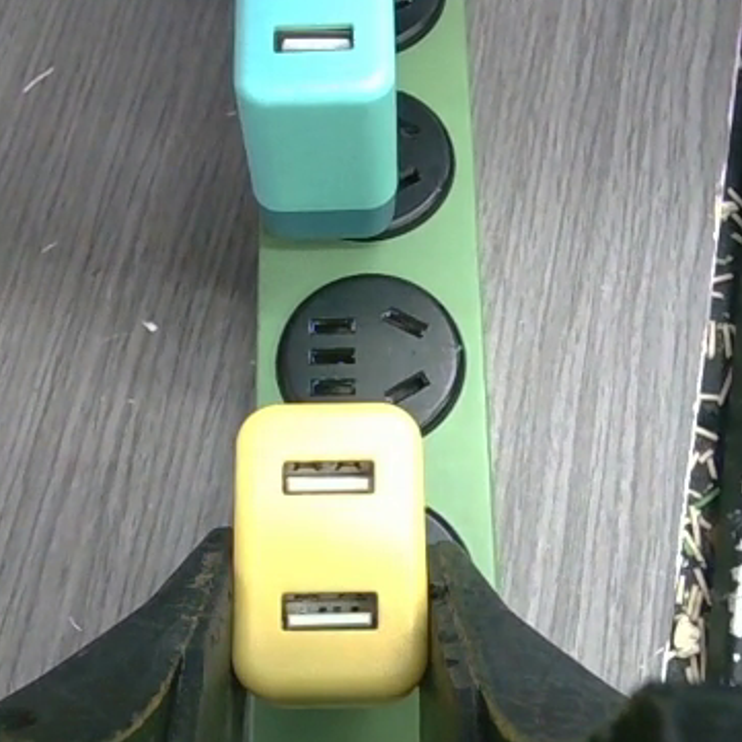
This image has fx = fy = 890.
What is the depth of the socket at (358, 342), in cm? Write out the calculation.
Actual size ≈ 3.5 cm
Edge pixels: (287, 326), (463, 367)
Size in pixels = √((463 − 287)² + (367 − 326)²) = 181 px
Distance = focal length × actual size / size in pixels = 890 × 3.5 / 181 = 17.2 cm
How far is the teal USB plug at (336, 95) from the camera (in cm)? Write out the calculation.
Actual size ≈ 2.5 cm
Edge pixels: (237, 97), (395, 94)
Size in pixels = √((395 − 237)² + (97 − 94)²) = 158 px
Distance = focal length × actual size / size in pixels = 890 × 2.5 / 158 = 14.1 cm
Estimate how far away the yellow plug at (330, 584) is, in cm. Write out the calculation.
Actual size ≈ 4.0 cm
Edge pixels: (330, 403), (330, 703)
Size in pixels = 703 − 403 = 300 px
Distance = focal length × actual size / size in pixels = 890 × 4.0 / 300 = 11.9 cm
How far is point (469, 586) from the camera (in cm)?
11.8
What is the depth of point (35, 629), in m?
0.189
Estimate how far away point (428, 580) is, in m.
0.127
